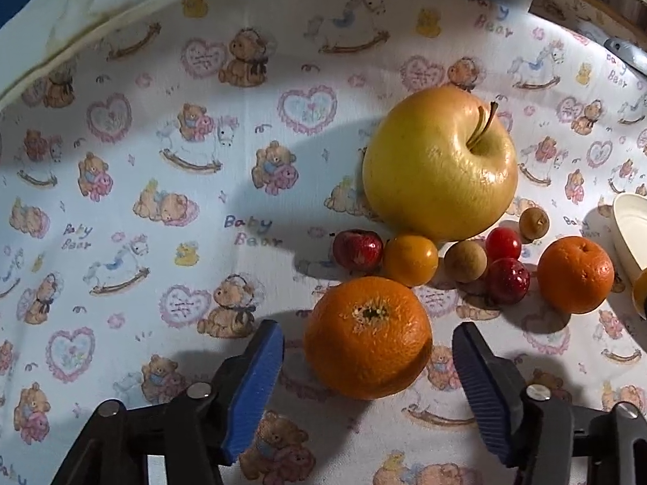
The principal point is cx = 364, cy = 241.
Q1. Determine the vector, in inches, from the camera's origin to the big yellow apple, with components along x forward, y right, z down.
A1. (5.8, 1.4, -1.4)

